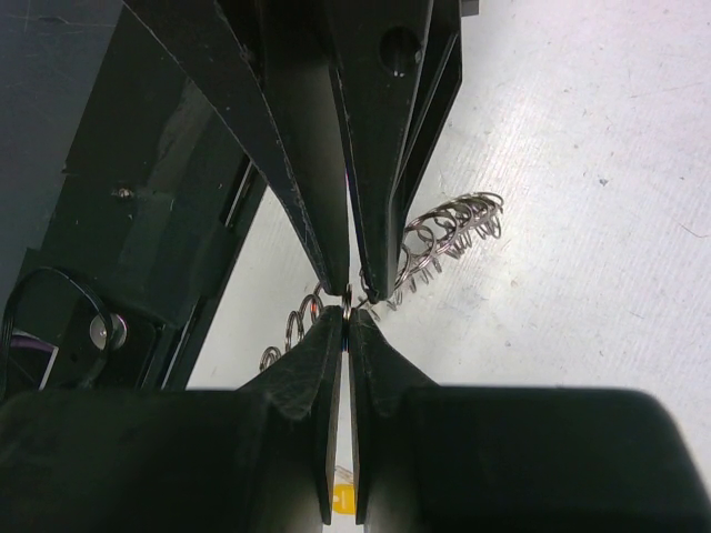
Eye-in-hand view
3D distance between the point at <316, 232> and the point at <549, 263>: 9 in
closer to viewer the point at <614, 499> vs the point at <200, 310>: The point at <614, 499>
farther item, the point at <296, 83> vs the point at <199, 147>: The point at <199, 147>
